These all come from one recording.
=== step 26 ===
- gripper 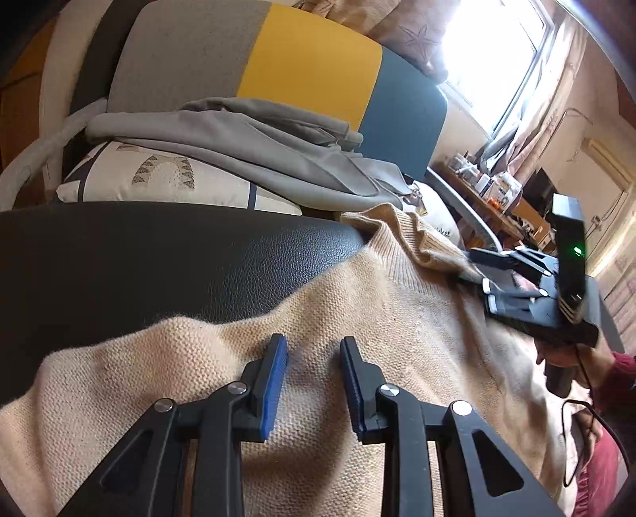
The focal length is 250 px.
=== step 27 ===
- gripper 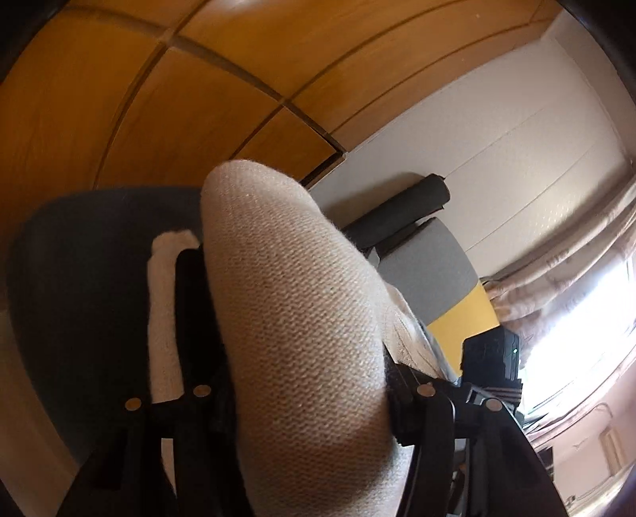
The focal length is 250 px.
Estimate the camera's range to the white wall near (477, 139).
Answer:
0.942 meters
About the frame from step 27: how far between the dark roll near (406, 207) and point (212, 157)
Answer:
0.861 meters
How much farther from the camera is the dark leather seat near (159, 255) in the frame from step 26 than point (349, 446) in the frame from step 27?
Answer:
0.067 meters
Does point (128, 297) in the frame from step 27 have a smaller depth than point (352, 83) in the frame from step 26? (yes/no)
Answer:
yes
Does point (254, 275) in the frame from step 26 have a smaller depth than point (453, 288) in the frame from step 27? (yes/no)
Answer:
yes
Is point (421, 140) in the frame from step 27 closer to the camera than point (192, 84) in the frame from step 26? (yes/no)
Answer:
no
